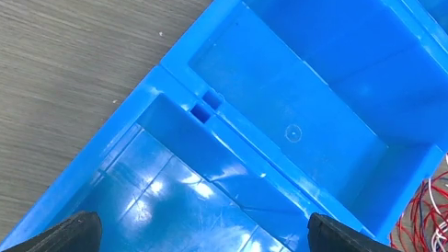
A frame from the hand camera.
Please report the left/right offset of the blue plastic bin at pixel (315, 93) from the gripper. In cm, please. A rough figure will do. That's 11 centimetres right.
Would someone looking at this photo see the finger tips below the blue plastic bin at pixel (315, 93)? Yes.
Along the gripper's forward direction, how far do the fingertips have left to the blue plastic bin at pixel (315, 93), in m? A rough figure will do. Looks like 0.21 metres.
